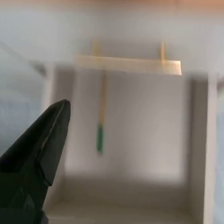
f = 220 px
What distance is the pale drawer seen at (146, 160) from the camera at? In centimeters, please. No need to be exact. 57 centimeters
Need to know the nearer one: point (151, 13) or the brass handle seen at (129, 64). Point (151, 13)
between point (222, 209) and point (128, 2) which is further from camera Point (222, 209)
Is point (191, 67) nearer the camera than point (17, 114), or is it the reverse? Point (191, 67)
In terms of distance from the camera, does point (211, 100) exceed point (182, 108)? No
